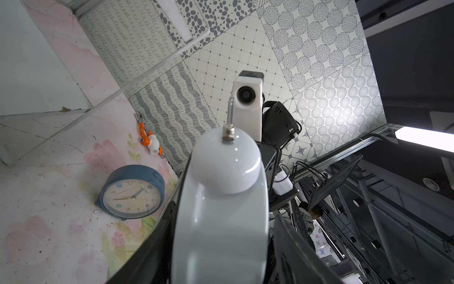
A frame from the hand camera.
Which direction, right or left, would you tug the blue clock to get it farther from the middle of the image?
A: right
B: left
B

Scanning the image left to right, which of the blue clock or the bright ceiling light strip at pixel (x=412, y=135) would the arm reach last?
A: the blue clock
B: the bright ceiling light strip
B

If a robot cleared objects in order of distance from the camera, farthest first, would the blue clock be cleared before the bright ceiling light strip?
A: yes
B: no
B

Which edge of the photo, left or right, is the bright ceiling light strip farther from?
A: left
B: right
A

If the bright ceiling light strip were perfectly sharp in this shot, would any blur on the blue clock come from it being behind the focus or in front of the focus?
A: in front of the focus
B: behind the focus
A

